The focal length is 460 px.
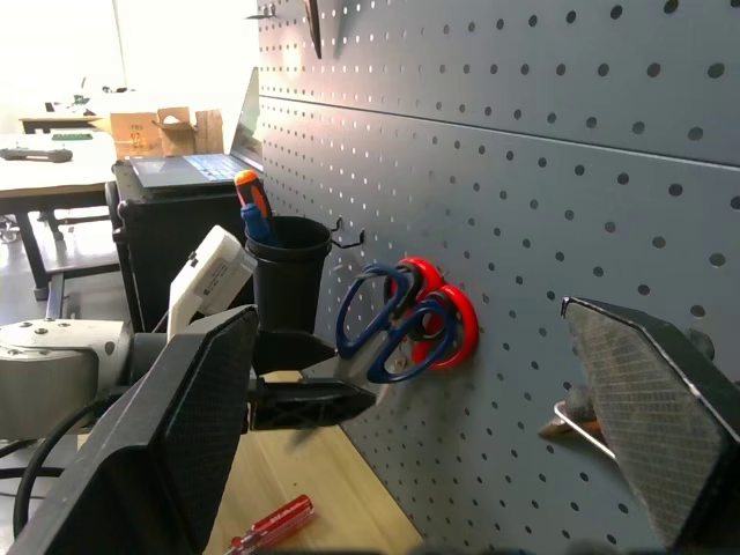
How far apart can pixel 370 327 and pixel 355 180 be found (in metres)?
0.17

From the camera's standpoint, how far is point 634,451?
8.0 centimetres

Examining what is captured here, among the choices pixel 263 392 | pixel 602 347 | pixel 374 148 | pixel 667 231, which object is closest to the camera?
pixel 602 347

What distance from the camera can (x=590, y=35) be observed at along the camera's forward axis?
0.23 meters

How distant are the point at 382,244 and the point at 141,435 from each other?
0.39 m

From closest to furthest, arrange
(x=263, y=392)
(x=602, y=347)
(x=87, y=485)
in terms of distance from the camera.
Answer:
(x=87, y=485)
(x=602, y=347)
(x=263, y=392)

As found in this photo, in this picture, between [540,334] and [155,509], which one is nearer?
[155,509]

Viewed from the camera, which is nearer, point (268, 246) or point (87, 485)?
point (87, 485)

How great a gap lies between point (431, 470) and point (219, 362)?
0.41 meters

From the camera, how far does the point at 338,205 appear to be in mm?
510

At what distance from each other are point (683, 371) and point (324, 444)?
0.51 meters

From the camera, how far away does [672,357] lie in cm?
7.3

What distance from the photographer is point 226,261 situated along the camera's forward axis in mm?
281

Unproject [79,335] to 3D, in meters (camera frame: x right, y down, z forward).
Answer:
(-0.177, 0.034, 0.276)

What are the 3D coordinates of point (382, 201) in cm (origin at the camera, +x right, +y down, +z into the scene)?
(1.5, -7.4, 42.6)

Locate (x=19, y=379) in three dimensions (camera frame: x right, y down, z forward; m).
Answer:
(-0.194, 0.055, 0.250)

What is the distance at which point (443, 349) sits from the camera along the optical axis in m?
0.35

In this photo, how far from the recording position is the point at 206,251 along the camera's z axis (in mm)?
285

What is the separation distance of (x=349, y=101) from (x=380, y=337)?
0.24 meters

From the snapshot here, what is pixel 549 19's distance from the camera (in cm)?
24.2

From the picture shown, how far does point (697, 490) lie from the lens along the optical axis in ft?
0.21

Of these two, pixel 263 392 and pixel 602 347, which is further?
pixel 263 392

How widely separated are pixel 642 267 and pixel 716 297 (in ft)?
0.11
